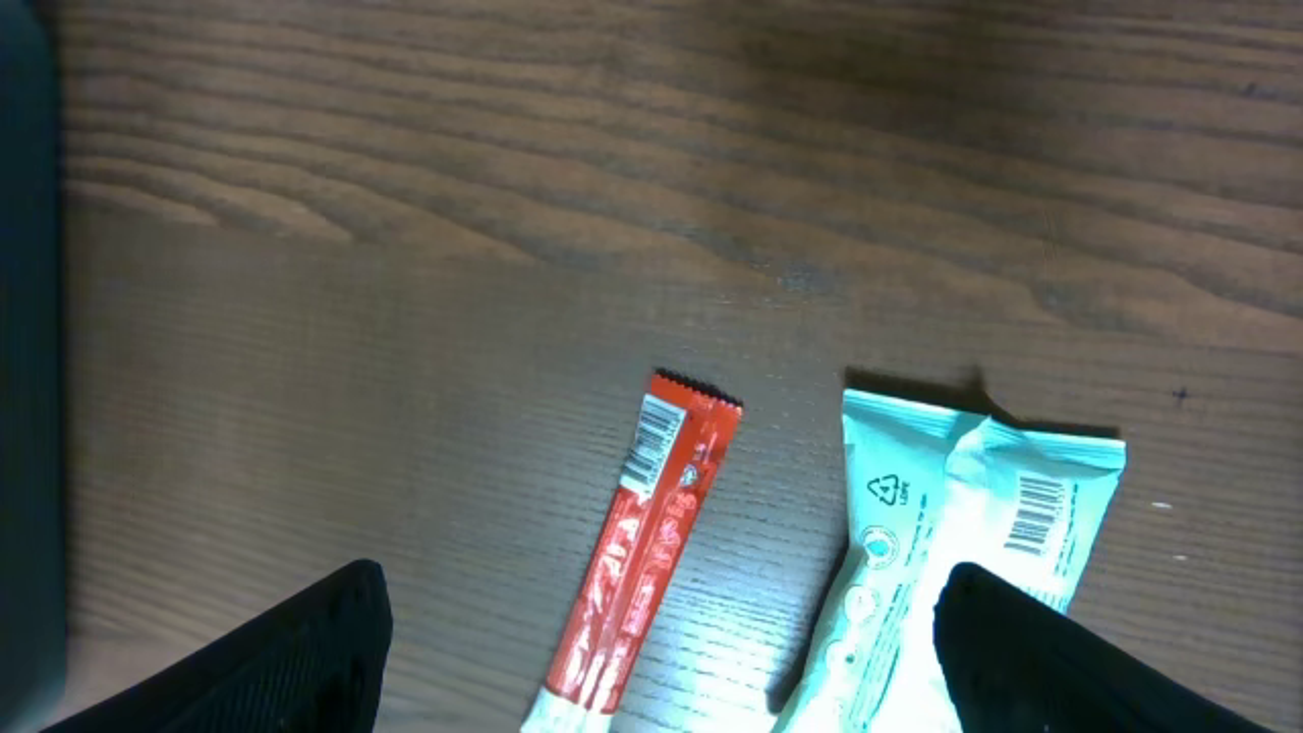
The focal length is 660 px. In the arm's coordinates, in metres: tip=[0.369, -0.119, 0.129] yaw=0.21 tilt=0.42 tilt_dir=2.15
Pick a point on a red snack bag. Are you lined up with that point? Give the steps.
Red snack bag: pixel (689, 416)
Where the gripper would land: (715, 440)
Gap right in the picture ≈ -0.010 m
Gap up in the picture ≈ 0.008 m
Picture right, in the arm's axes = (cos(yaw), sin(yaw)) = (cos(0.21), sin(0.21)) = (0.978, 0.208)
Picture up, in the arm's axes = (-sin(yaw), cos(yaw)) = (-0.208, 0.978)
Move = gap right × picture right + gap up × picture up = -0.010 × (0.978, 0.208) + 0.008 × (-0.208, 0.978) = (-0.011, 0.006) m
Goal = tip + move = (0.369, -0.119) + (-0.011, 0.006) = (0.358, -0.113) m
Distance to move = √((-0.011)² + 0.006²) = 0.013 m
Lined up (within 0.02 m)? 0.013 < 0.02, so yes
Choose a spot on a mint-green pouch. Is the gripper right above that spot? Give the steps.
Mint-green pouch: pixel (980, 491)
Where the gripper would land: (715, 440)
Gap right in the picture ≈ 0.080 m
Gap up in the picture ≈ -0.009 m
Picture right, in the arm's axes = (cos(yaw), sin(yaw)) = (cos(0.21), sin(0.21)) = (0.978, 0.208)
Picture up, in the arm's axes = (-sin(yaw), cos(yaw)) = (-0.208, 0.978)
Move = gap right × picture right + gap up × picture up = 0.080 × (0.978, 0.208) + (-0.009) × (-0.208, 0.978) = (0.080, 0.008) m
Goal = tip + move = (0.369, -0.119) + (0.080, 0.008) = (0.449, -0.111) m
Distance to move = √(0.080² + 0.008²) = 0.080 m
Lined up (within 0.02 m)? 0.080 ≥ 0.02, so no
